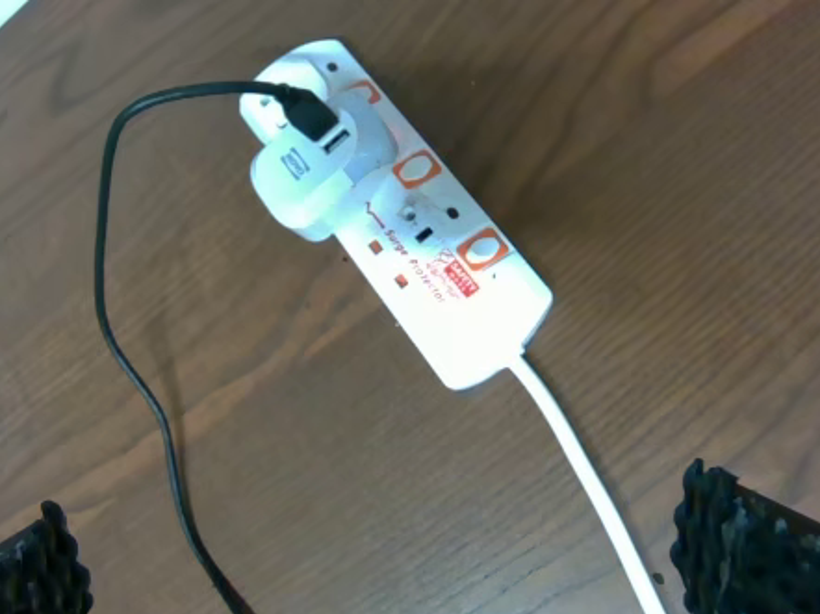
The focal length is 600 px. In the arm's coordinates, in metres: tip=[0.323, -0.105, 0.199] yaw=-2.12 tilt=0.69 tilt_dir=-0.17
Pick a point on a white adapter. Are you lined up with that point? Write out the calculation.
White adapter: at (360, 186)
Where the gripper would land if lowered vertically: (486, 489)
Gap right in the image ≈ -0.048 m
Gap up in the image ≈ 0.140 m
Image right, in the arm's axes = (cos(yaw), sin(yaw)) = (cos(-2.12), sin(-2.12)) = (-0.522, -0.853)
Image up, in the arm's axes = (-sin(yaw), cos(yaw)) = (0.853, -0.522)
Move = gap right × image right + gap up × image up = -0.048 × (-0.522, -0.853) + 0.140 × (0.853, -0.522) = (0.144, -0.032) m
New position = tip + move = (0.323, -0.105) + (0.144, -0.032) = (0.467, -0.137) m
Distance to move = √(0.144² + (-0.032)²) = 0.148 m
Lined up (within 0.02 m)? 0.148 ≥ 0.02, so no
